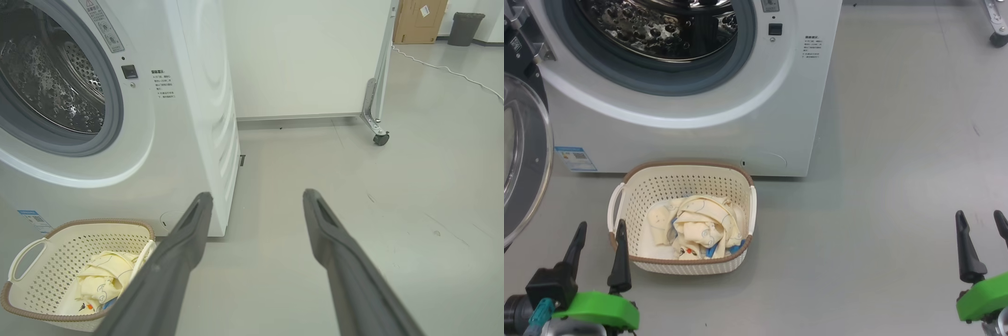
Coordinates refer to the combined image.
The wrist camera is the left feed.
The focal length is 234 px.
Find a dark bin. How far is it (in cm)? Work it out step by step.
Position in the image: (467, 28)
Edges: (452, 26), (476, 31)
Span in the image = √((476 − 452)² + (31 − 26)²) = 25 px
True span ≈ 23.8 cm
Distance from the camera = focal length × true span ÷ span in the image = 234 × 23.8 ÷ 25 = 222.8 cm
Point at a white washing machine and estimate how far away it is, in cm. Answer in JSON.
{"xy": [180, 153], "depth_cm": 45.5}
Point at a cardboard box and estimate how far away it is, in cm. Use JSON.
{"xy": [420, 20], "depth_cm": 227.6}
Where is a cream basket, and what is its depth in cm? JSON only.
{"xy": [35, 281], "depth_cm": 48.2}
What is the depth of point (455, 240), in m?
0.587
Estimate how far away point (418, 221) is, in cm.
64.4
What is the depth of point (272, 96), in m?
1.020
